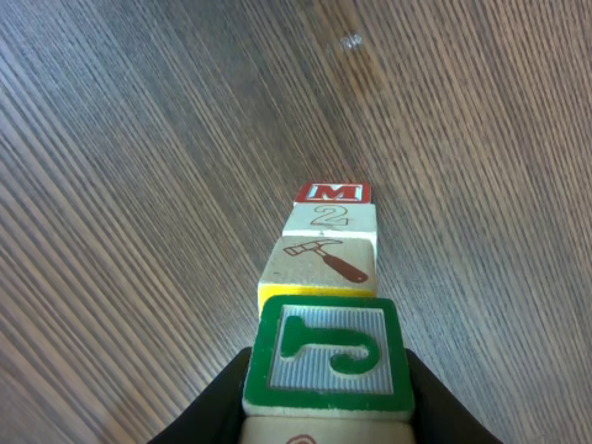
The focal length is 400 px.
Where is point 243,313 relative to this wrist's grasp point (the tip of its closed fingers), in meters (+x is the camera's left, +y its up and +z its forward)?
(0.035, -0.014, 0.123)

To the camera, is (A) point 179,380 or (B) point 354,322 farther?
(A) point 179,380

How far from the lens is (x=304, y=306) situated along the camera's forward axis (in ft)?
0.294

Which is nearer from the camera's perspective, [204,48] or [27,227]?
[204,48]

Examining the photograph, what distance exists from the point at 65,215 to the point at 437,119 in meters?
0.186

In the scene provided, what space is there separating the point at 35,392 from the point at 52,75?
19.9cm

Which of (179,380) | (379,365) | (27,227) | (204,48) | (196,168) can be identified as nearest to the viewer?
(379,365)

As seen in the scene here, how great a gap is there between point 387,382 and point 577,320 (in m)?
0.171

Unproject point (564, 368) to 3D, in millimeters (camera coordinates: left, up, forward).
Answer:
(-142, -77, 198)

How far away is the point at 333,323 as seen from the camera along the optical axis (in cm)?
8.5

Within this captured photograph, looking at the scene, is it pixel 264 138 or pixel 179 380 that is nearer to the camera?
pixel 264 138

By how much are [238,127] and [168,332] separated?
124 mm

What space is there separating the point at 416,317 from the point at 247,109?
13.1 cm

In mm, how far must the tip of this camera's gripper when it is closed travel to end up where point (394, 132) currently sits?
111

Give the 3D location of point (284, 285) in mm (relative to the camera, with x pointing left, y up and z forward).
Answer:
(3, -16, 101)

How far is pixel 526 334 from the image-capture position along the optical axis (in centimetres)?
19.5

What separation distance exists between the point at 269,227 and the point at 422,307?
8.7cm

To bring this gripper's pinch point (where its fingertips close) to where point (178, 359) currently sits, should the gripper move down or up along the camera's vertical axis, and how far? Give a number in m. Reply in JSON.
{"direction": "down", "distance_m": 0.045}

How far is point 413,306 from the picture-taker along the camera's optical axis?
19.9 cm

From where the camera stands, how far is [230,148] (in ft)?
0.606

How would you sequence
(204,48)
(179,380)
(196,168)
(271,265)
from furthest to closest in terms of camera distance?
(179,380) > (196,168) > (204,48) > (271,265)

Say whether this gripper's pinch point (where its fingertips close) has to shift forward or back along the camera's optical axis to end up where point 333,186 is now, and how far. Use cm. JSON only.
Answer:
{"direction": "forward", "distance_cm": 7.9}

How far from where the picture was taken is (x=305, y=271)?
0.105m

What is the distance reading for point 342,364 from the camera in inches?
2.97

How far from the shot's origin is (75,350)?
0.246m

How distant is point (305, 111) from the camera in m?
0.173

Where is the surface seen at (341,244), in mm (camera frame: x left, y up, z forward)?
(-13, -7, 117)
